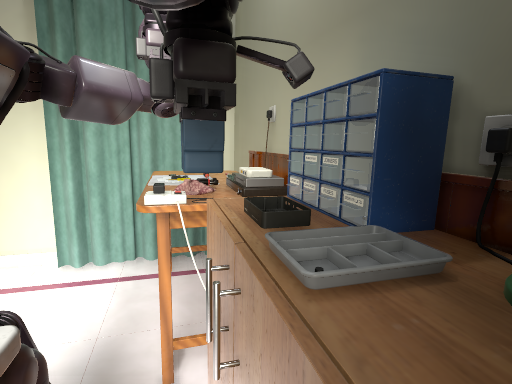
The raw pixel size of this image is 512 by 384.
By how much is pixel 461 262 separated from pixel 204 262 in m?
2.100

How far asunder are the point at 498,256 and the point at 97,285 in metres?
2.136

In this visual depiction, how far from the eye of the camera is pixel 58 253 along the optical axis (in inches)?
84.09

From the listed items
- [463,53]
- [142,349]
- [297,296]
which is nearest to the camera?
[297,296]

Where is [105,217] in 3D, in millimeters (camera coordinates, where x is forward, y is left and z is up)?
(2177, 1137, -193)

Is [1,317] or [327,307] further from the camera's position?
[1,317]

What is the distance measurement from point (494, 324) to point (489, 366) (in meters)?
0.073

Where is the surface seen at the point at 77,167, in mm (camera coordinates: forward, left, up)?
(2087, 1292, 177)

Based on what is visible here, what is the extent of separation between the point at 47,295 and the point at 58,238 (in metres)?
0.477

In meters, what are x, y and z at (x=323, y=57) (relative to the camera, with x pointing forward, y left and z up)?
(1.030, -0.241, 0.481)

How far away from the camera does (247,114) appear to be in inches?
80.62

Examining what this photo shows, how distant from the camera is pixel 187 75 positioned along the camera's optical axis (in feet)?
0.792

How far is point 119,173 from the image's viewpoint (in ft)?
7.096

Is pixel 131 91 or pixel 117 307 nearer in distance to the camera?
pixel 131 91

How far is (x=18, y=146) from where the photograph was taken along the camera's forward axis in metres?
2.060

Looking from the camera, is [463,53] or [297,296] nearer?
[297,296]

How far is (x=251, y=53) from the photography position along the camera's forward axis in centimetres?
28.4

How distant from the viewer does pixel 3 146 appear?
6.678 ft

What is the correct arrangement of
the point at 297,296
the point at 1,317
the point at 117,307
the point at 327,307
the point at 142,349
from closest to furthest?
1. the point at 327,307
2. the point at 297,296
3. the point at 1,317
4. the point at 142,349
5. the point at 117,307

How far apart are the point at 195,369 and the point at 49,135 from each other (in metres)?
1.828

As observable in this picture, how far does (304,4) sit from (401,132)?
0.908 m

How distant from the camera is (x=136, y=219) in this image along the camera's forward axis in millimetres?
2316

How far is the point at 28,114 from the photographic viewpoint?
2.045 m
